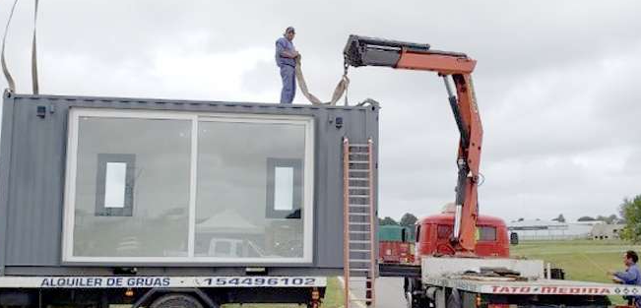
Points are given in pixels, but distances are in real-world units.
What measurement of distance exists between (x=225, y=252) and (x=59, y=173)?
104 inches

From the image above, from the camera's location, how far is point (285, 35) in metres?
12.4

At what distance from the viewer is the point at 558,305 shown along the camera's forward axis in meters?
9.53

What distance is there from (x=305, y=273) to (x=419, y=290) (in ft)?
14.9

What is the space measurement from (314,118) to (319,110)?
143 millimetres

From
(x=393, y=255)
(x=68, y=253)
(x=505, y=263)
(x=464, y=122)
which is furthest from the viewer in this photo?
(x=393, y=255)

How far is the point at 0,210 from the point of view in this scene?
10106 mm

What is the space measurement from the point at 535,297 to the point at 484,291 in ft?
2.52

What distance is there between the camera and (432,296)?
496 inches

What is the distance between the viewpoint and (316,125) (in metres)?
10.9

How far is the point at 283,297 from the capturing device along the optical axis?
1085 cm

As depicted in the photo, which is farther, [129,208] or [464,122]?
[464,122]

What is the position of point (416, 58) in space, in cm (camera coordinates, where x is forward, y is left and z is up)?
(1380, -181, 181)

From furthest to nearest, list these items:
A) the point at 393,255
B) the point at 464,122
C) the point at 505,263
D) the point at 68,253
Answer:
the point at 393,255 → the point at 464,122 → the point at 505,263 → the point at 68,253

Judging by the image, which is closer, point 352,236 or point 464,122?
point 352,236

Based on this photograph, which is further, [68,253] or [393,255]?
[393,255]

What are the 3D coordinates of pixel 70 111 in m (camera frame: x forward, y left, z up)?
(10.47, 3.63, 0.61)

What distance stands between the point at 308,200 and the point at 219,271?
1673mm

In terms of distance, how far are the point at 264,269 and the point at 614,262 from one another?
35419 mm

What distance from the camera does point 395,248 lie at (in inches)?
833

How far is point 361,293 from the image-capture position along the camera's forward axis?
34.0 ft

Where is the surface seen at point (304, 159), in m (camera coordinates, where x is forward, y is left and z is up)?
(10.83, 0.24, -0.09)

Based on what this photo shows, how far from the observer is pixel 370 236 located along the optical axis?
34.0ft
